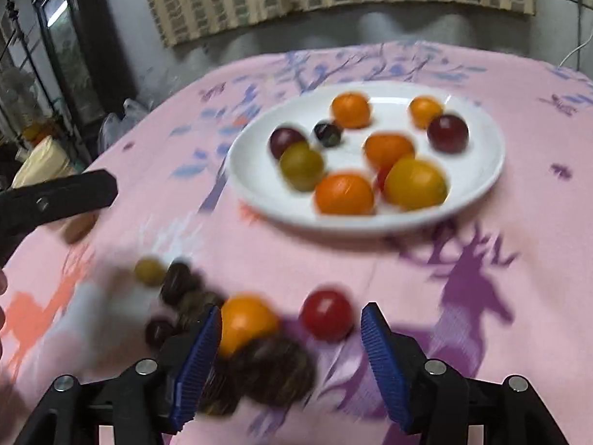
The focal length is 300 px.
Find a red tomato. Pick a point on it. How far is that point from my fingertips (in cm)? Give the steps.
Where the fingertips would meet: at (295, 315), depth: about 12.9 cm
Red tomato: at (327, 315), depth: about 14.9 cm
Ahead = object depth - fingertip depth = 14.9 - 12.9 = 2.0 cm
Right of the fingertips: about 1.7 cm
Down from the fingertips: about 0.6 cm
Straight-line distance = sqrt(ahead^2 + right^2 + down^2) = sqrt(2.0^2 + 1.7^2 + 0.6^2) = 2.7 cm
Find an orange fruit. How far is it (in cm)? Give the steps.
Location: (343, 193)
Opposite edges: (314, 194), (373, 194)
Span in the image = 373 - 314 = 59 px
Real span: about 3.9 cm
Depth = focal length * real span / span in the image = 300 * 3.9 / 59 = 19.8 cm
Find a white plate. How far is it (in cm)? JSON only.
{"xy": [472, 171], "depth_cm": 21.3}
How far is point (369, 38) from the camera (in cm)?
84.8
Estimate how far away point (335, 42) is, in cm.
90.5
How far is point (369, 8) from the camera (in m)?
0.764
